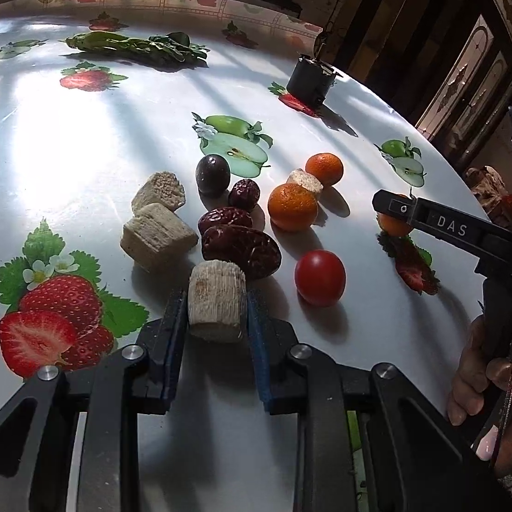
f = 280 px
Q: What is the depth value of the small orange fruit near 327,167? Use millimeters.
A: roughly 212 millimetres
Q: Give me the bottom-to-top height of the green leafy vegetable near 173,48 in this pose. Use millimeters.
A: roughly 25 millimetres
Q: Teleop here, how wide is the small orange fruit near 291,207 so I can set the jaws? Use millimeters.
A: roughly 32 millimetres
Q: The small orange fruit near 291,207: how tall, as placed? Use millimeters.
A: roughly 25 millimetres
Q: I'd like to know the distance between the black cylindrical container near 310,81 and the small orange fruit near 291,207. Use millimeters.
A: roughly 261 millimetres
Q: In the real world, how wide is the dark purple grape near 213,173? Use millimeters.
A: roughly 22 millimetres
